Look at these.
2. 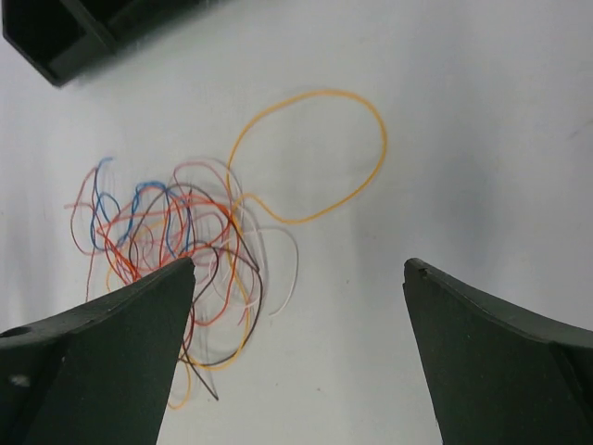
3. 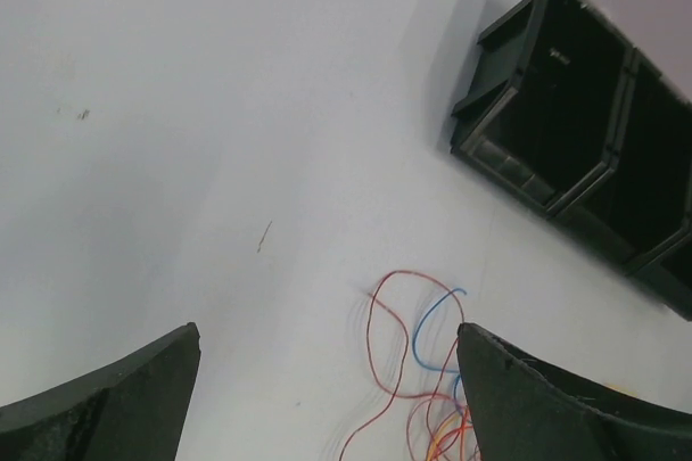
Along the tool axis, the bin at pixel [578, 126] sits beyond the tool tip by 29 centimeters.
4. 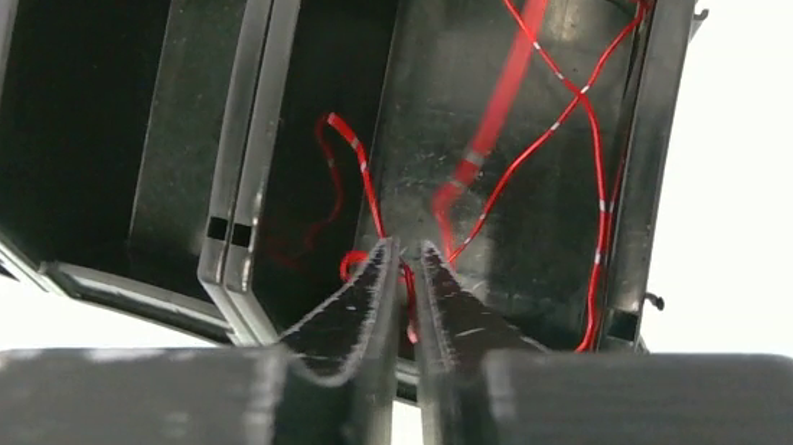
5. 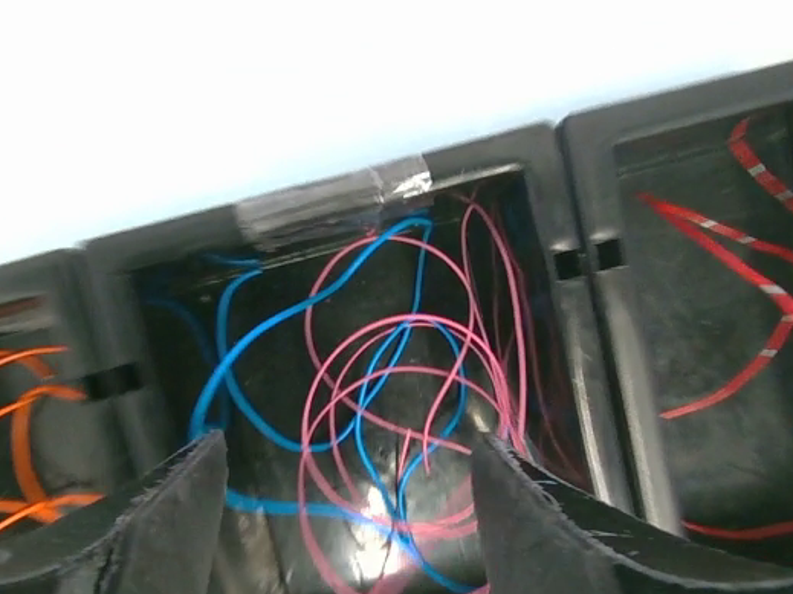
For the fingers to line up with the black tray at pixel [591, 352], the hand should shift 6 centimeters to the right.
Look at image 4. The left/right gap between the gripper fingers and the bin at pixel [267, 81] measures 4 centimeters to the left.
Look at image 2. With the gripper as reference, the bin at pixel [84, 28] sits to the left.
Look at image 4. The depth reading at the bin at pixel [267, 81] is 18 centimeters.
